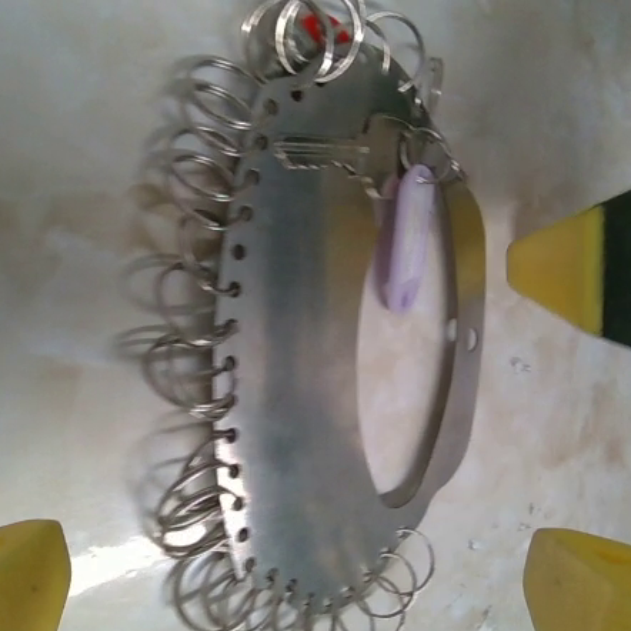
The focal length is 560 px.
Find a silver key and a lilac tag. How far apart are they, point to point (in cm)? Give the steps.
Silver key: at (330, 150), depth ≈ 16.1 cm
Lilac tag: at (406, 243), depth ≈ 18.8 cm
Gap in the image plane ≈ 3.5 cm
Depth gap = 18.8 − 16.1 = 2.7 cm
Total distance = √(gap in the image plane² + depth gap²) = √(3.5² + 2.7²) = 4.4 cm
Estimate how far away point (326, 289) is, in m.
0.17
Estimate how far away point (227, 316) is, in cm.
15.0
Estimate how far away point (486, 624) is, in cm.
24.7
